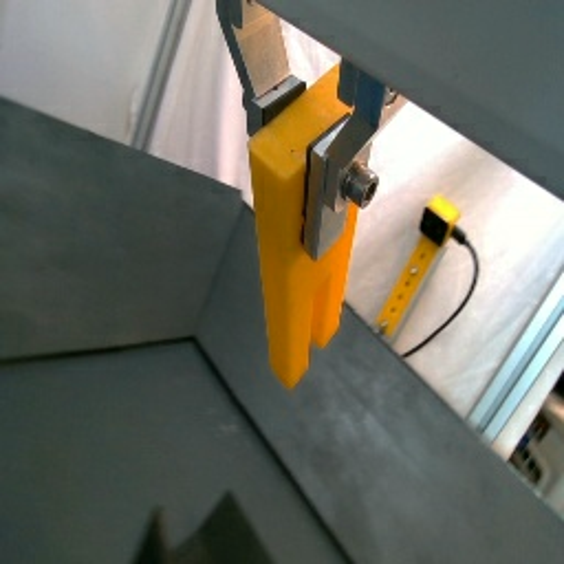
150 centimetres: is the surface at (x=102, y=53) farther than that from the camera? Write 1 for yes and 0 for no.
0
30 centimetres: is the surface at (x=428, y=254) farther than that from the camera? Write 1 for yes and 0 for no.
1
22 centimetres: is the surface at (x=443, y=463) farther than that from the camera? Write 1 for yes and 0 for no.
1
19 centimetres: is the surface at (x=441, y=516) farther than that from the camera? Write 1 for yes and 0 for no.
1
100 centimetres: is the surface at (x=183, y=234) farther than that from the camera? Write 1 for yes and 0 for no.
0
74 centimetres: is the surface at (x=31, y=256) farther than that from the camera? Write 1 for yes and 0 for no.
0
